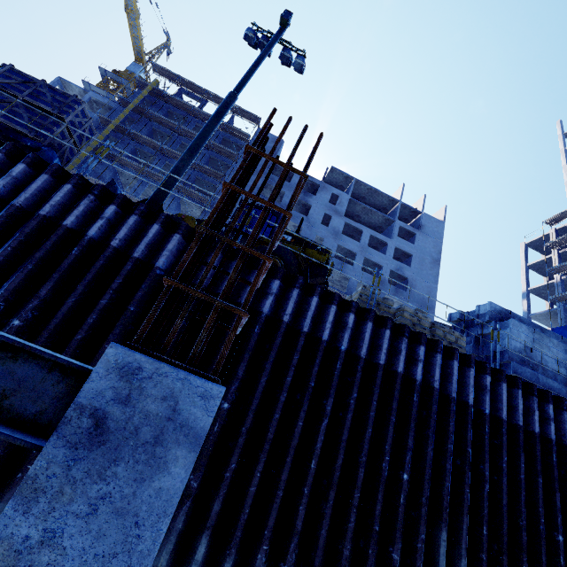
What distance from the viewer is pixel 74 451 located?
3.94 ft

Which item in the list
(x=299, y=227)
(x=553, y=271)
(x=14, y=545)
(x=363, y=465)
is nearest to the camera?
(x=14, y=545)

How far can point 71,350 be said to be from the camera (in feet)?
16.7

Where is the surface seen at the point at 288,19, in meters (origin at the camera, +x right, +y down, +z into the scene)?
(0.20, -10.67, 11.48)

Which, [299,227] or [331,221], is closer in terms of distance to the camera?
[299,227]

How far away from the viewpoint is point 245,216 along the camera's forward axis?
244cm

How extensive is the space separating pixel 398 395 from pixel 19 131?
11.5 m

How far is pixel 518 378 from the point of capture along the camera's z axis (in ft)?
24.8

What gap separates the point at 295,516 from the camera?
16.8 ft

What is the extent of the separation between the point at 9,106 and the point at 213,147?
32.1 metres

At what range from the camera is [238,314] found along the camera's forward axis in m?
1.65

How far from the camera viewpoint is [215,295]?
6238mm

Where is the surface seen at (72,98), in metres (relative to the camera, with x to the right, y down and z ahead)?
(-5.92, -5.18, 7.95)

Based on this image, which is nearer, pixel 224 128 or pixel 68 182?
pixel 68 182

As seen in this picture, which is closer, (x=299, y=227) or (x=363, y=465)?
(x=363, y=465)

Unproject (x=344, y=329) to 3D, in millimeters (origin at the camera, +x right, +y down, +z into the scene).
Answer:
(1443, 1085, 6742)

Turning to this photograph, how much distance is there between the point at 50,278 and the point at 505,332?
12.4 meters

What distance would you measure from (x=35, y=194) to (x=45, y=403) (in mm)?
6507

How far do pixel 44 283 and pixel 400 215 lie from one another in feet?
159

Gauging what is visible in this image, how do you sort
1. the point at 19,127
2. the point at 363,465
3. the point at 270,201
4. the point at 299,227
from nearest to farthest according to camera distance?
the point at 270,201 < the point at 363,465 < the point at 19,127 < the point at 299,227

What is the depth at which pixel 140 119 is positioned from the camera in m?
36.2

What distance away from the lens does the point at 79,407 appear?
1.26 meters

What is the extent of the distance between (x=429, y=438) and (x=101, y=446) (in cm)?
702
